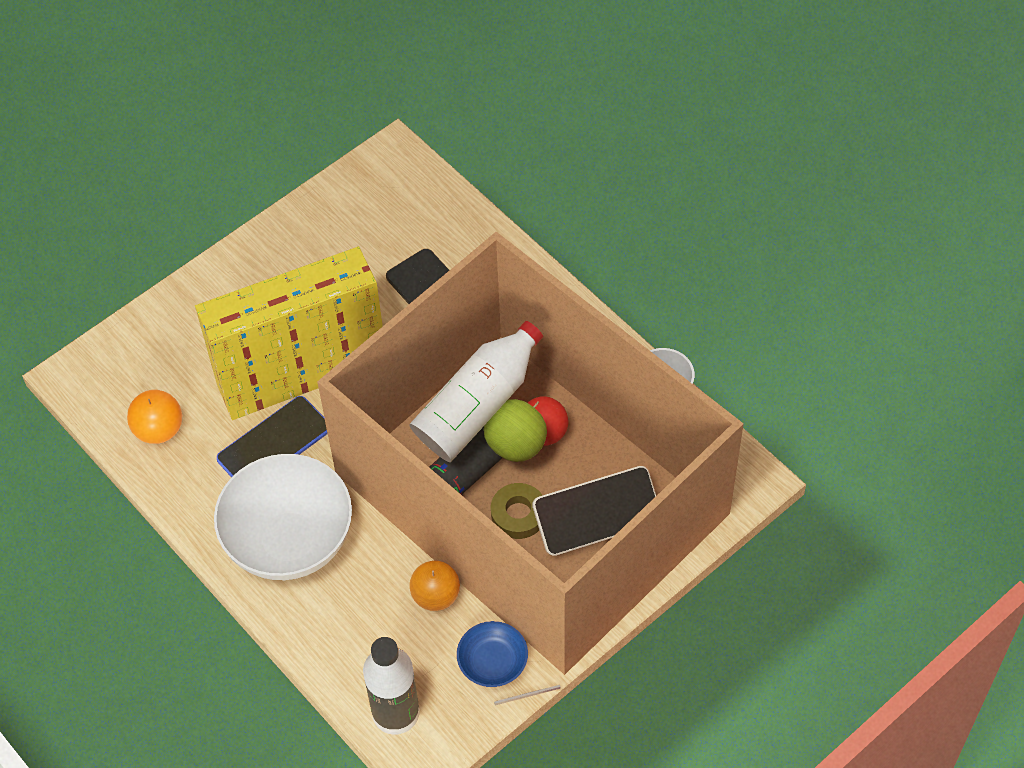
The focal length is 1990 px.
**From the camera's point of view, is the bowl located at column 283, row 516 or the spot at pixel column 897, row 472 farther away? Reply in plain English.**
When the spot at pixel column 897, row 472 and the bowl located at column 283, row 516 are compared by camera distance, the farther is the spot at pixel column 897, row 472.

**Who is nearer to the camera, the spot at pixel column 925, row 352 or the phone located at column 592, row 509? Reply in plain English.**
Between the spot at pixel column 925, row 352 and the phone located at column 592, row 509, the one closer to the camera is the phone located at column 592, row 509.

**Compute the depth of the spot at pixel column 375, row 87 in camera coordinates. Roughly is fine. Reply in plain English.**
In camera coordinates, the spot at pixel column 375, row 87 has a depth of 3.7 m.

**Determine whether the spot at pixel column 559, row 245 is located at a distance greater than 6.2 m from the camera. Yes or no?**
No.

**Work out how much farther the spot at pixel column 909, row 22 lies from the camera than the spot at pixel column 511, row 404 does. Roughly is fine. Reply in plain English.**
With the spot at pixel column 511, row 404 set to zero depth, the spot at pixel column 909, row 22 sits at 1.4 m.

